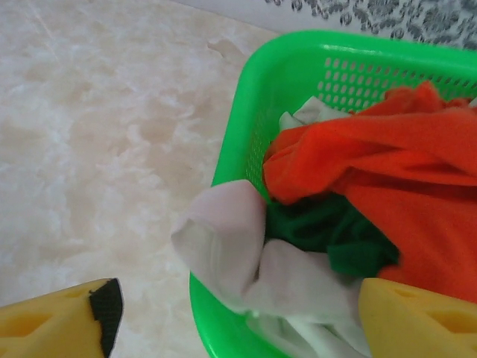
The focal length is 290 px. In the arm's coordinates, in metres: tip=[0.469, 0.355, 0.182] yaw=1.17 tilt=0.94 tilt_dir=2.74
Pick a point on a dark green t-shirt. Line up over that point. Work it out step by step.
Dark green t-shirt: pixel (328, 235)
Spot straight below the gripper: (239, 309)
Offset right in the image ≈ 0.053 m
Offset up in the image ≈ 0.040 m
Image right, in the arm's axes = (cos(yaw), sin(yaw)) = (cos(1.17), sin(1.17)) = (0.390, 0.921)
Image up, in the arm's axes = (-sin(yaw), cos(yaw)) = (-0.921, 0.390)
Move = offset right · image right + offset up · image up = 0.053 · (0.390, 0.921) + 0.040 · (-0.921, 0.390) = (-0.016, 0.064) m
Target = tip + move = (0.469, 0.355) + (-0.016, 0.064) = (0.453, 0.419) m
Length of the move = √((-0.016)² + 0.064²) = 0.066 m
Lined up to begin with (within 0.02 m)? 0.066 ≥ 0.02, so no
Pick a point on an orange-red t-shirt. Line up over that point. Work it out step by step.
Orange-red t-shirt: pixel (387, 164)
Spot straight below the gripper: (239, 309)
Offset right in the image ≈ 0.062 m
Offset up in the image ≈ 0.051 m
Image right, in the arm's axes = (cos(yaw), sin(yaw)) = (cos(1.17), sin(1.17)) = (0.390, 0.921)
Image up, in the arm's axes = (-sin(yaw), cos(yaw)) = (-0.921, 0.390)
Move = offset right · image right + offset up · image up = 0.062 · (0.390, 0.921) + 0.051 · (-0.921, 0.390) = (-0.023, 0.077) m
Target = tip + move = (0.469, 0.355) + (-0.023, 0.077) = (0.446, 0.432) m
Length of the move = √((-0.023)² + 0.077²) = 0.080 m
Lined up to begin with (within 0.02 m)? 0.080 ≥ 0.02, so no
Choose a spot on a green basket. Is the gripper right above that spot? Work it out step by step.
Green basket: pixel (246, 104)
Spot straight below the gripper: (239, 309)
Offset right in the image ≈ 0.006 m
Offset up in the image ≈ 0.137 m
Image right, in the arm's axes = (cos(yaw), sin(yaw)) = (cos(1.17), sin(1.17)) = (0.390, 0.921)
Image up, in the arm's axes = (-sin(yaw), cos(yaw)) = (-0.921, 0.390)
Move = offset right · image right + offset up · image up = 0.006 · (0.390, 0.921) + 0.137 · (-0.921, 0.390) = (-0.124, 0.059) m
Target = tip + move = (0.469, 0.355) + (-0.124, 0.059) = (0.345, 0.414) m
Length of the move = √((-0.124)² + 0.059²) = 0.137 m
Lined up (within 0.02 m)? 0.137 ≥ 0.02, so no
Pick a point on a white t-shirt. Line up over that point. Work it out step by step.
White t-shirt: pixel (223, 231)
Spot straight below the gripper: (239, 309)
Offset right in the image ≈ -0.008 m
Offset up in the image ≈ 0.034 m
Image right, in the arm's axes = (cos(yaw), sin(yaw)) = (cos(1.17), sin(1.17)) = (0.390, 0.921)
Image up, in the arm's axes = (-sin(yaw), cos(yaw)) = (-0.921, 0.390)
Move = offset right · image right + offset up · image up = -0.008 · (0.390, 0.921) + 0.034 · (-0.921, 0.390) = (-0.034, 0.006) m
Target = tip + move = (0.469, 0.355) + (-0.034, 0.006) = (0.435, 0.361) m
Length of the move = √((-0.034)² + 0.006²) = 0.035 m
Lined up to begin with (within 0.02 m)? 0.035 ≥ 0.02, so no
